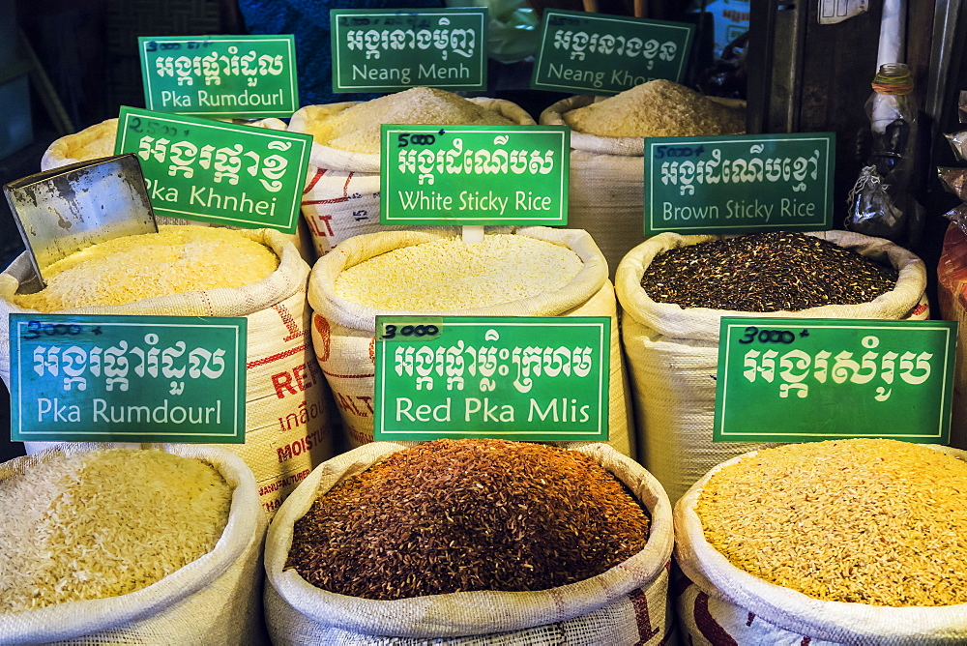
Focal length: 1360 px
Find the distance between the open sack of rice at (454, 293) and the camera. Measure in feet. Round it. Answer in a sentence.
The z-distance from the camera to the open sack of rice at (454, 293) is 6 ft.
is the woven plastic sack at (358, 322) thinner than 0.6 ft across
Nope
Using depth, how far is the green price sign at (835, 379) from the woven plastic sack at (358, 322)? Measure in feet. Round it. Answer in a sentence.
The distance separating the green price sign at (835, 379) and the woven plastic sack at (358, 322) is roughly 2 ft.
Measure the green price sign at (835, 379) for me, longest side. Measure in feet. Round it. Answer in a sentence.
The maximum extent of the green price sign at (835, 379) is roughly 1 ft.
Tell me how far into the scene the woven plastic sack at (358, 322) sits, measured from the camera. Measure in feet. Round it. Answer in a sentence.
From the viewpoint of this photo, the woven plastic sack at (358, 322) is 6 ft away.
